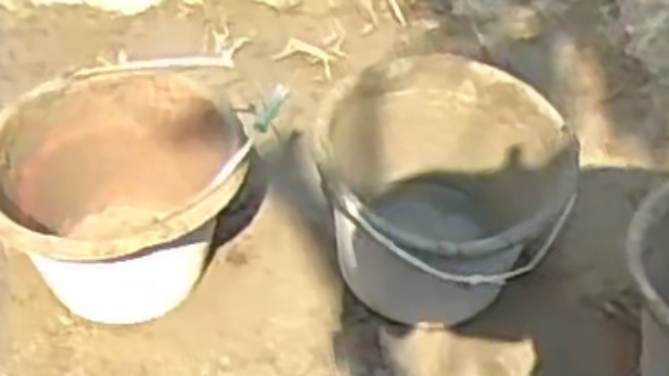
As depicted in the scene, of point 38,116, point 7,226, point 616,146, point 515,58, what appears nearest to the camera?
point 7,226

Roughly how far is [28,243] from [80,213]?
259 mm

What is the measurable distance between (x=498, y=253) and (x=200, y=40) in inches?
35.87

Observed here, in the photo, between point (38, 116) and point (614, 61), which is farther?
point (614, 61)

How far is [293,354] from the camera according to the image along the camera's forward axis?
4.395 ft

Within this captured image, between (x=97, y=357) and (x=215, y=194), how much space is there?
0.27 meters

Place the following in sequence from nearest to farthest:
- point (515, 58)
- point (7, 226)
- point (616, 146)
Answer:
point (7, 226), point (616, 146), point (515, 58)

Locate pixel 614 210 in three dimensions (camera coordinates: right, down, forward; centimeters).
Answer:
(34.4, 2.8, 144.7)

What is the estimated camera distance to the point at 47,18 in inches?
76.26

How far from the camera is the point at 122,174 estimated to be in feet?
4.92

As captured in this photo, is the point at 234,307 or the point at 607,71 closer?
the point at 234,307

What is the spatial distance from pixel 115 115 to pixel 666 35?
33.37 inches

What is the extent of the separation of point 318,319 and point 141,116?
0.34m

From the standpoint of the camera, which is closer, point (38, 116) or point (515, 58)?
point (38, 116)

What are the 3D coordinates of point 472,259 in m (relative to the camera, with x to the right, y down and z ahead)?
(0.137, 0.071, 1.168)

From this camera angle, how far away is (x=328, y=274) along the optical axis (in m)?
1.42

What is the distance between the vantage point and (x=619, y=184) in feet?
5.03

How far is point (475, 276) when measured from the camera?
1.17 metres

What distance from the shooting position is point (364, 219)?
1190 mm

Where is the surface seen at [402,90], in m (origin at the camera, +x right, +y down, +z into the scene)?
(0.081, -0.115, 1.388)

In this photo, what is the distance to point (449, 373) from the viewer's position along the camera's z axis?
4.254 ft

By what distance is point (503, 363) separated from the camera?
1.29m

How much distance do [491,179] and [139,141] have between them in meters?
0.45
